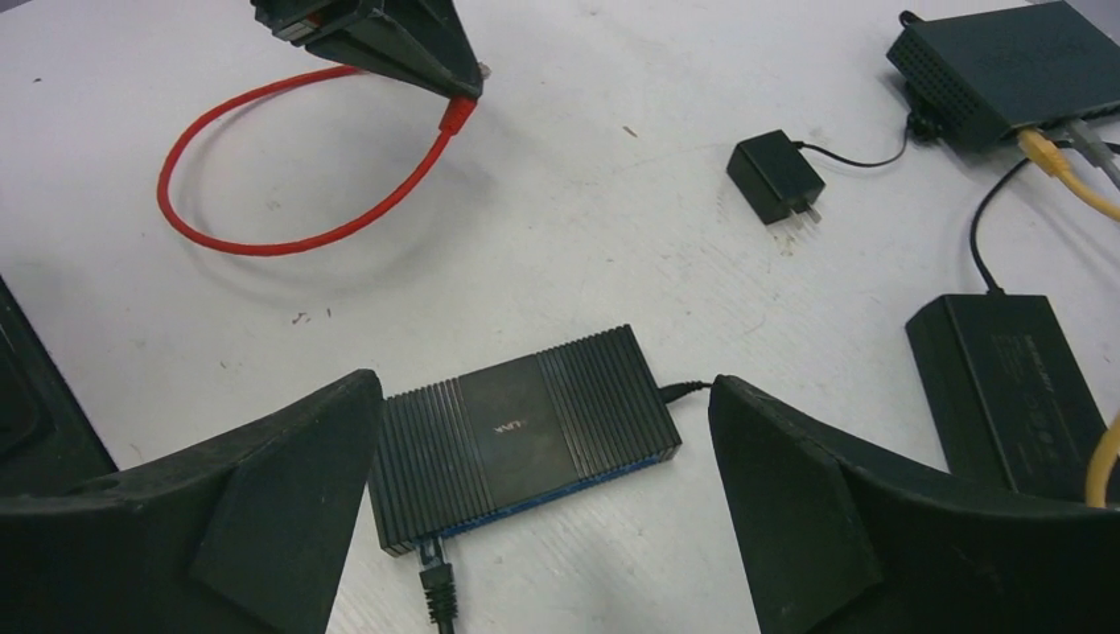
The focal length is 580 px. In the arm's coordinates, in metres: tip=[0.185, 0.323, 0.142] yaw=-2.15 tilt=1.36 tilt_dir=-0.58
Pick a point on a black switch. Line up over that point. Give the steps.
Black switch: pixel (522, 443)
Going straight down, the gripper lands at: (542, 481)
Gap right in the picture ≈ -0.010 m
Gap up in the picture ≈ 0.016 m
Picture right, in the arm's axes = (cos(yaw), sin(yaw)) = (cos(-2.15), sin(-2.15)) = (-0.547, -0.837)
Picture up, in the arm's axes = (-sin(yaw), cos(yaw)) = (0.837, -0.547)
Move = gap right · picture right + gap up · picture up = -0.010 · (-0.547, -0.837) + 0.016 · (0.837, -0.547) = (0.019, 0.000) m
Goal = tip + move = (0.185, 0.323) + (0.019, 0.000) = (0.204, 0.323) m
Distance to move = √(0.019² + 0.000²) = 0.019 m
Already lined up (within 0.02 m)? 0.019 < 0.02, so yes
